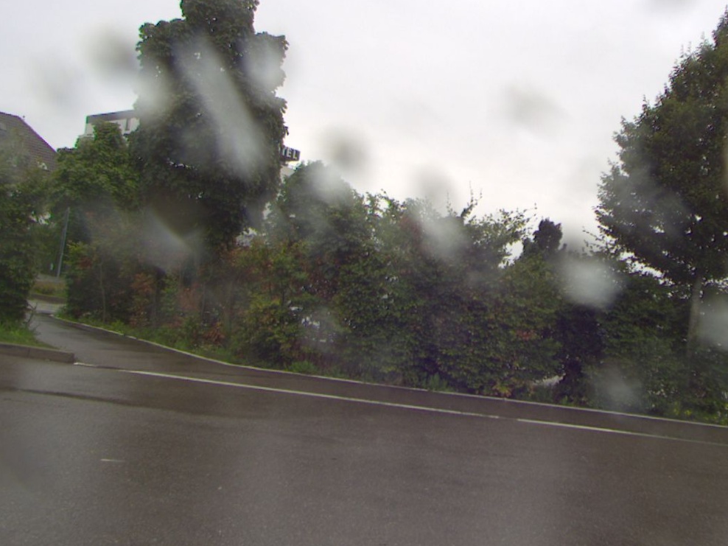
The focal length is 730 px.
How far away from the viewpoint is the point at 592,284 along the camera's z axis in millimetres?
11214

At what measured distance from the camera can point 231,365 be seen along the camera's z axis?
38.1ft

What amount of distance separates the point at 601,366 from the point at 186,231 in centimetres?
869

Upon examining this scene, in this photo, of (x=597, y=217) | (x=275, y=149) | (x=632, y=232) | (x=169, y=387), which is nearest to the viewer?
(x=169, y=387)

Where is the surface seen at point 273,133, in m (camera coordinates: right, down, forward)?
(-1.75, -2.67, 14.91)

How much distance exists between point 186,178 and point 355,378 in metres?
5.66

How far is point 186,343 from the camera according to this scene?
43.4 feet

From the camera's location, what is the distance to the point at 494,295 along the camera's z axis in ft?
36.7

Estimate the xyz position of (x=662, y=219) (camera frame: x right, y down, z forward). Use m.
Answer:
(4.70, -0.81, 10.99)

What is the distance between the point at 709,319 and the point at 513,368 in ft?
11.5

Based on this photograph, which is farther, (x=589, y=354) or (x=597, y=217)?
(x=597, y=217)

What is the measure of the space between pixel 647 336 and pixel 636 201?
7.32 feet

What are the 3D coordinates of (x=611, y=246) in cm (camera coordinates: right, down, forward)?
(404, -43, 1145)

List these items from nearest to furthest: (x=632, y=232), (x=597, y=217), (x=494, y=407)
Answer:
1. (x=494, y=407)
2. (x=632, y=232)
3. (x=597, y=217)

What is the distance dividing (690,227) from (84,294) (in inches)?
527

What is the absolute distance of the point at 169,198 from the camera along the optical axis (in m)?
15.0

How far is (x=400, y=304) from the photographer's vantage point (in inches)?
445

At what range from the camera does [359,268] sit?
37.6ft

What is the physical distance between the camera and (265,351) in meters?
11.7

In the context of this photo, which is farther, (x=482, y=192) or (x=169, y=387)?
(x=482, y=192)

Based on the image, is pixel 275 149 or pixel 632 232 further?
pixel 275 149

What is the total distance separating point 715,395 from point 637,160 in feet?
12.8

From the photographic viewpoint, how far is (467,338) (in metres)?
11.2
